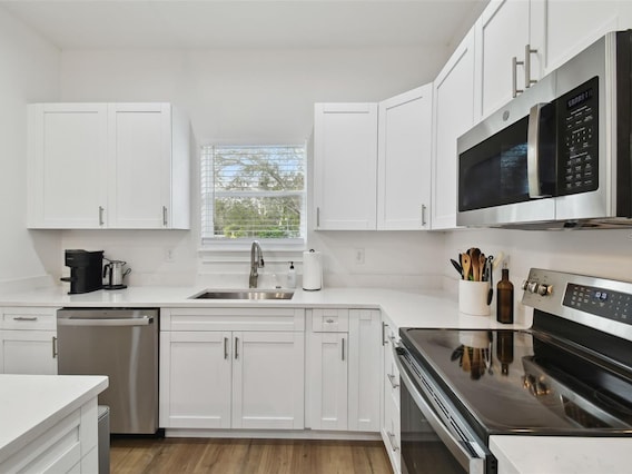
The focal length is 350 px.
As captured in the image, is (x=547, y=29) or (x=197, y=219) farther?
(x=197, y=219)

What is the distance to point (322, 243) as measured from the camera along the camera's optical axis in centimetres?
285

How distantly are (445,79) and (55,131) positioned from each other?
2.70 metres

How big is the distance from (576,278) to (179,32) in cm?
290

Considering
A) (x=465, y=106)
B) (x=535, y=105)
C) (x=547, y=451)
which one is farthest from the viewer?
(x=465, y=106)

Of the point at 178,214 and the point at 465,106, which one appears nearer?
the point at 465,106

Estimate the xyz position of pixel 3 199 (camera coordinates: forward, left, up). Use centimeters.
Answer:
(235, 211, 25)

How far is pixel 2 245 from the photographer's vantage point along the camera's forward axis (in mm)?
2339

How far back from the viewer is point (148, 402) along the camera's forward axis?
2178 millimetres

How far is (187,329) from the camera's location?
2202 mm

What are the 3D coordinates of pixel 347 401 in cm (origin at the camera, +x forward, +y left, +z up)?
(220, -20, -103)

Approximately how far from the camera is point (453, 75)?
1.86m

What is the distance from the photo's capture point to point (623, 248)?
1.12 metres

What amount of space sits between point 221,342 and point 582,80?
6.89 ft

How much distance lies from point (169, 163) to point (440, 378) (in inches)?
89.2

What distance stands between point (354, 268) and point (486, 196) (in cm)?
161

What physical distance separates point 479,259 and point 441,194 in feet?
1.51

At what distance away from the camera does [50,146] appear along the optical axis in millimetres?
2541

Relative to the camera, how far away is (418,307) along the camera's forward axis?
6.70 feet

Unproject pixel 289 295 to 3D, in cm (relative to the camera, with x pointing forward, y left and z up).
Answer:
(263, 20, -44)

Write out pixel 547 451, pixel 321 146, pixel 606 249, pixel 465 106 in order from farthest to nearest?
pixel 321 146, pixel 465 106, pixel 606 249, pixel 547 451

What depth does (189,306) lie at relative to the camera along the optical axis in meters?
2.19

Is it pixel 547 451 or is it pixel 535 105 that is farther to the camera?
pixel 535 105
